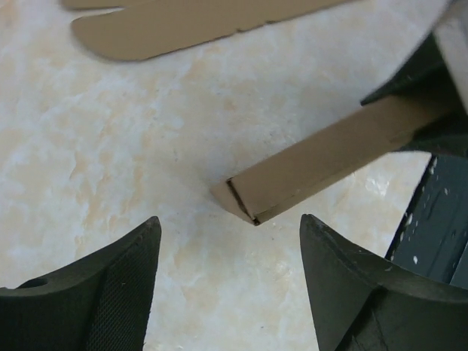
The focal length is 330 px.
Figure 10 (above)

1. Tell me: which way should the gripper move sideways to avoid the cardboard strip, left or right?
right
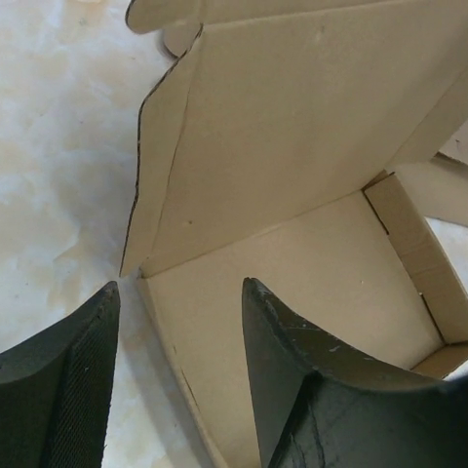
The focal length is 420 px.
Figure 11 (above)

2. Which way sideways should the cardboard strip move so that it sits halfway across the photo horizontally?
left
